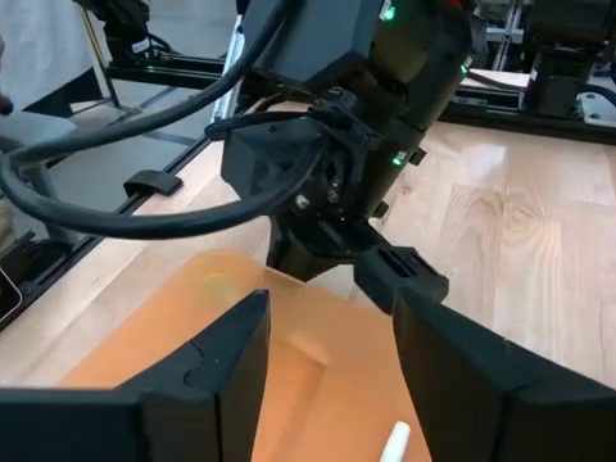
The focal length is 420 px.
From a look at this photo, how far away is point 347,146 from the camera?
0.748 ft

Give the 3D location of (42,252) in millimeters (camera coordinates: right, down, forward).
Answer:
(-219, 17, 330)

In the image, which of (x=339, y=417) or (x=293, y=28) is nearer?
(x=293, y=28)

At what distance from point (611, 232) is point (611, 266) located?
4.3 centimetres

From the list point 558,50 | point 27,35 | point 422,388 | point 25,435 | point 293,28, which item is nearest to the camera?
point 25,435

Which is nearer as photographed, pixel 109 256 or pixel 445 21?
pixel 445 21

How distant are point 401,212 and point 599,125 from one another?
0.250 m

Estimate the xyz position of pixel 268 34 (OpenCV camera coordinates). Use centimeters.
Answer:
(-1.7, -8.4, 17.6)

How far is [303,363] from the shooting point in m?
0.268

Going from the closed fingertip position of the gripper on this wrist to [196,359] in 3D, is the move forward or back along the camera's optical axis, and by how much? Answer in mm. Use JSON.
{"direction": "back", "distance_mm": 44}

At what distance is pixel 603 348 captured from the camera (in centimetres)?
27.2

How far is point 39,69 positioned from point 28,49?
0.105 metres

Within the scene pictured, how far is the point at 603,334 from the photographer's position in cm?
28.0

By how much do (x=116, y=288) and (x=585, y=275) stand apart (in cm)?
36.1

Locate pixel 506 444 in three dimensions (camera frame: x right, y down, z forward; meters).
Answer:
(0.028, 0.031, 0.060)

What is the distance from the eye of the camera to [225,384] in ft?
0.198

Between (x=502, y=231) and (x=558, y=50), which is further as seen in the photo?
(x=558, y=50)

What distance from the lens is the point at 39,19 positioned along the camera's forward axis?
2043 millimetres

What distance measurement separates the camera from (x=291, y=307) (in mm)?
282

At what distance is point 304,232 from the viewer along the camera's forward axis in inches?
10.36

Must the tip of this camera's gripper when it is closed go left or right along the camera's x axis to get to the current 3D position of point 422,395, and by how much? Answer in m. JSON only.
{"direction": "right", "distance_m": 0.019}

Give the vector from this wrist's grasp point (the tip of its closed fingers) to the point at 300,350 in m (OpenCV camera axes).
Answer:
(-0.010, 0.061, 0.166)

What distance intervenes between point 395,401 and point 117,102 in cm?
284.2

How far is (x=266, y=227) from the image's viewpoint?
14.62 inches

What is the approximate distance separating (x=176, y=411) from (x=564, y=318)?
31.4 centimetres

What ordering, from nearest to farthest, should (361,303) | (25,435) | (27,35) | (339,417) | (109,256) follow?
(25,435) → (339,417) → (361,303) → (109,256) → (27,35)

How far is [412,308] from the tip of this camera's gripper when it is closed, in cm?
2.5
